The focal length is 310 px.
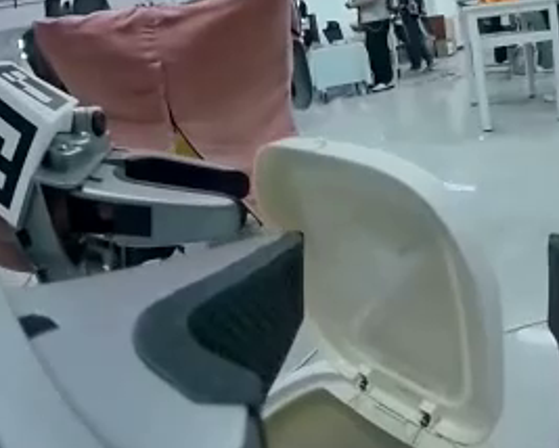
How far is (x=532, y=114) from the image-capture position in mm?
1539

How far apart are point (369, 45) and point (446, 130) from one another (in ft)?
7.273

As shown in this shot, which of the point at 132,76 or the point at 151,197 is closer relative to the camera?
the point at 151,197

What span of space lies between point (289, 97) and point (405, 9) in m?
3.411

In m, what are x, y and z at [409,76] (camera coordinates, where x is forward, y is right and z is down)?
(3.865, 1.724, -2.007)

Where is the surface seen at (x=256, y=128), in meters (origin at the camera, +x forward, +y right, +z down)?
(0.879, -0.071, -0.248)

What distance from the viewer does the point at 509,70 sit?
2679 mm

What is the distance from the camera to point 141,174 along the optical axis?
0.877 feet

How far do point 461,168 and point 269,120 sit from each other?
3.259ft

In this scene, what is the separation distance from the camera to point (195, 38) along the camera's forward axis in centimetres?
64.8

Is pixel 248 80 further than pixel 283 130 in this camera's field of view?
No

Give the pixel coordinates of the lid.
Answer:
(379, 277)

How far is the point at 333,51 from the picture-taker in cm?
331.1

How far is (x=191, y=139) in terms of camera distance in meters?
0.808

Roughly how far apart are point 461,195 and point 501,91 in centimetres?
186.7

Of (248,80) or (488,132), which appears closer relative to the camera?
(248,80)

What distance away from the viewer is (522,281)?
0.733 meters

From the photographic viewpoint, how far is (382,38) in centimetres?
323.6
